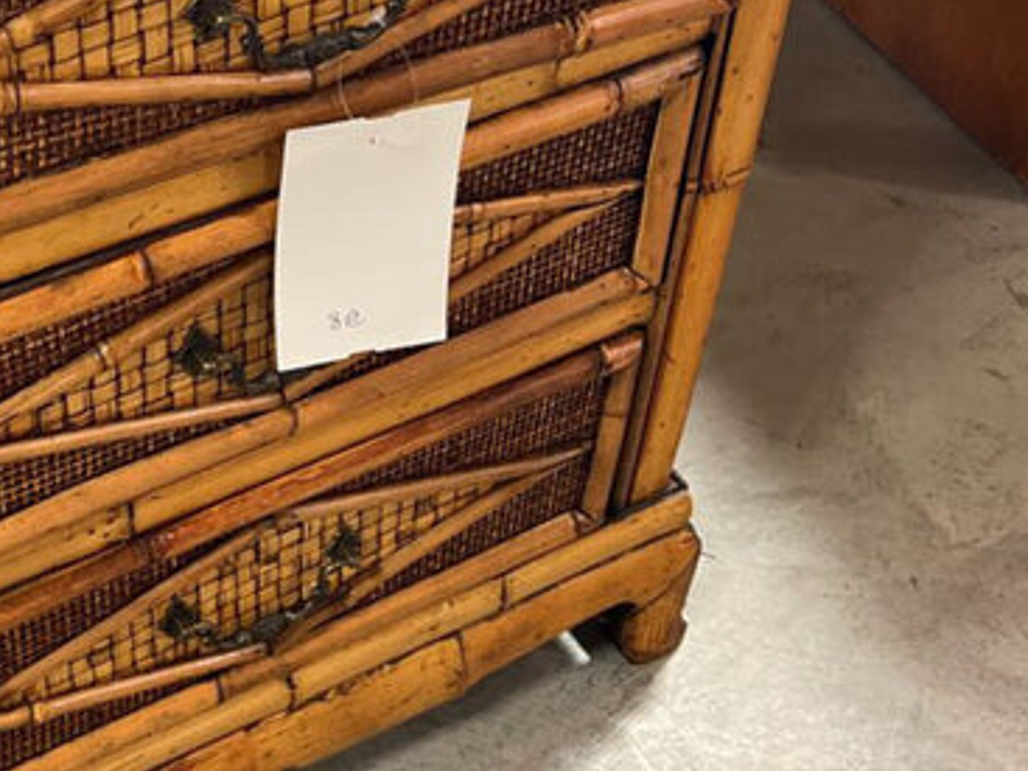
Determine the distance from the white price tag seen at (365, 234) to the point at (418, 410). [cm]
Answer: Roughly 12.4 cm.
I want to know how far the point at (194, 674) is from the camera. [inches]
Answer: Depth: 47.3 in.
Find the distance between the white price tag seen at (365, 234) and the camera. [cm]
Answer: The white price tag seen at (365, 234) sits about 107.6 cm away.
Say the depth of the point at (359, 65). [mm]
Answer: I'd estimate 1032 mm.
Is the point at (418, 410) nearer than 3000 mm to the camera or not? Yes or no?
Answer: yes
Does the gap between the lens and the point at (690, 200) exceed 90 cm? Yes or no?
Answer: yes
